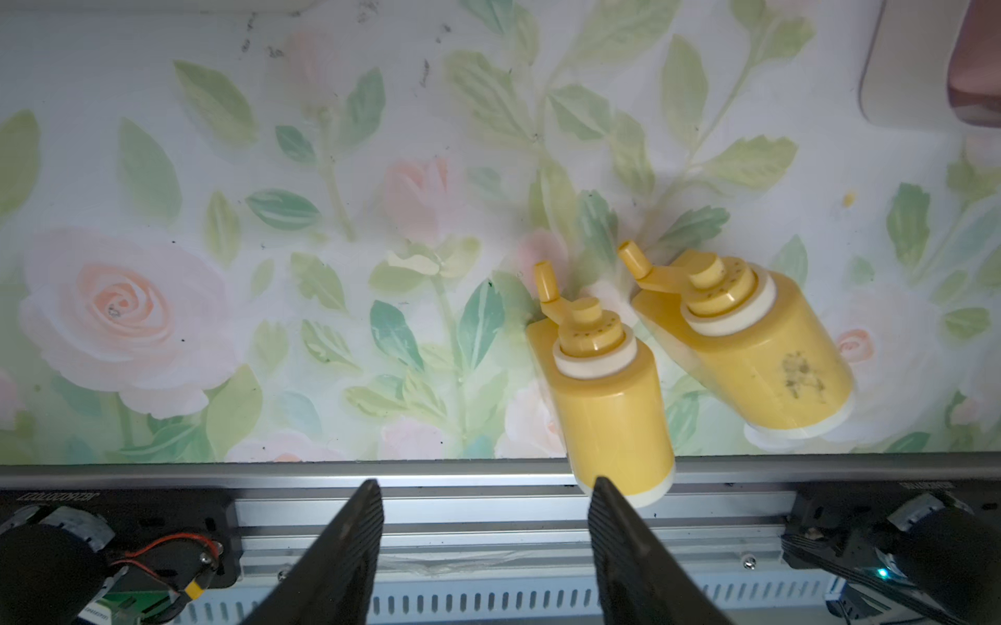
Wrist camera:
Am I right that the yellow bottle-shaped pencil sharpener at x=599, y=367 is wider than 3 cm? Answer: yes
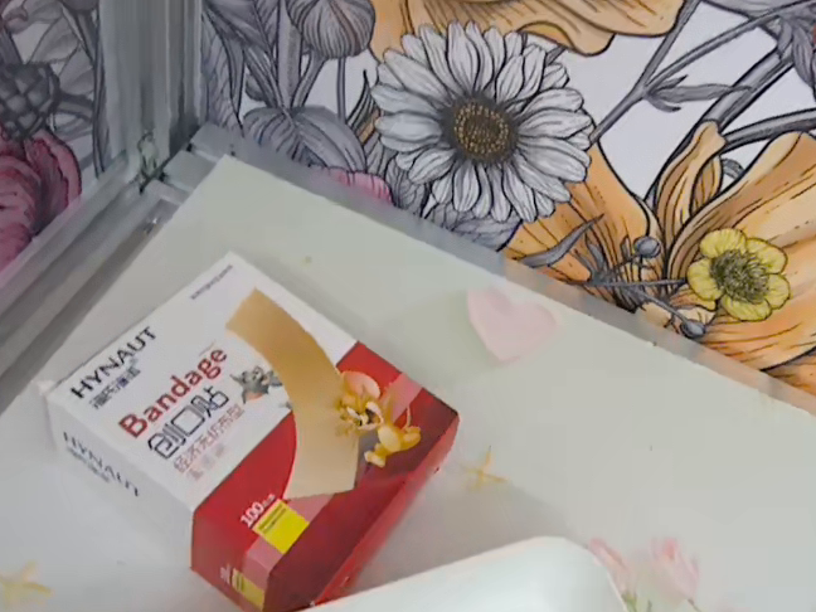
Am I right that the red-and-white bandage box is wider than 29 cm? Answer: no
